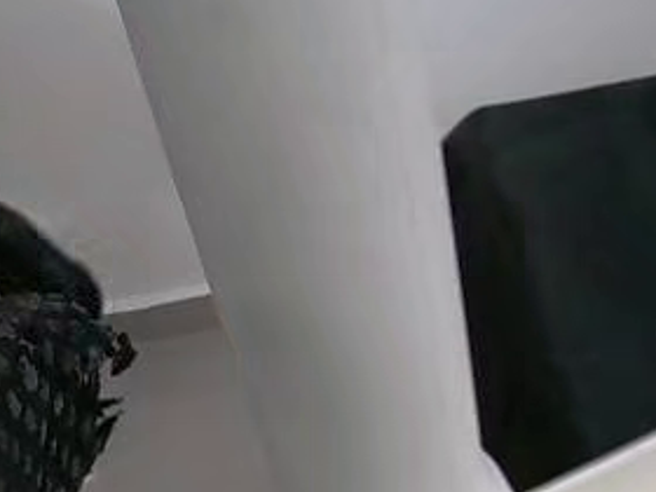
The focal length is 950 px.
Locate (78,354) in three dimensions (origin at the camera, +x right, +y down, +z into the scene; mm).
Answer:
(-26, 11, 97)

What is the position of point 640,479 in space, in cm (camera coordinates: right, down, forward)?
(7.0, 5.2, 20.9)

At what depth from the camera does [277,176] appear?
0.429 ft

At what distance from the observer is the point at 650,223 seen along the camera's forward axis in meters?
0.346

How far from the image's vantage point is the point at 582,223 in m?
0.353

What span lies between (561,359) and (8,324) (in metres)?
0.239

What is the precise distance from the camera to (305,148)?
0.421 feet

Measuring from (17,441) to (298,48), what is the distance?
64 millimetres

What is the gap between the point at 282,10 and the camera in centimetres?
11.9

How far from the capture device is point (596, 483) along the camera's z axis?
0.205 m

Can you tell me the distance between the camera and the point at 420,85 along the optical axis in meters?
0.135

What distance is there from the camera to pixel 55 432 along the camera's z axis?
0.088m

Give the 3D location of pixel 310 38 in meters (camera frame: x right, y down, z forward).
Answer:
(-0.002, -0.026, 0.121)

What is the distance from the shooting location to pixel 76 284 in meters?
0.275
